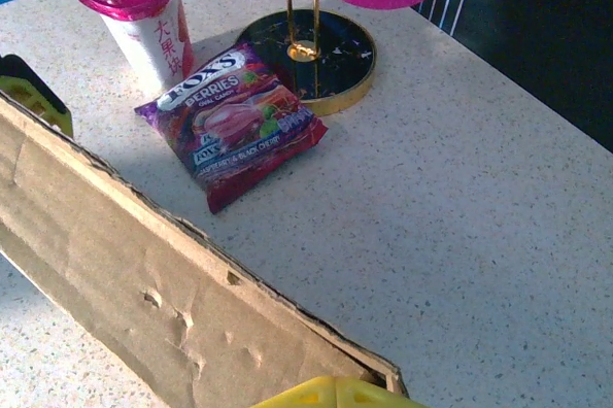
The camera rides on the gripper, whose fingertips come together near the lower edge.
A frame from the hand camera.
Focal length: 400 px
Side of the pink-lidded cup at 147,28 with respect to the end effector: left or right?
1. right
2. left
2

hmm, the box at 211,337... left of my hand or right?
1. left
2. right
1

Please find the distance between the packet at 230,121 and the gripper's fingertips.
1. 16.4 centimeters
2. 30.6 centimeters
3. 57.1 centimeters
2

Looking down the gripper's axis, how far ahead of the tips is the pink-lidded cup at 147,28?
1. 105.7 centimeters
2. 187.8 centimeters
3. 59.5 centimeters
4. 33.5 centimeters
4

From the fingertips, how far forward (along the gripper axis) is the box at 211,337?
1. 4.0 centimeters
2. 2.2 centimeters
1

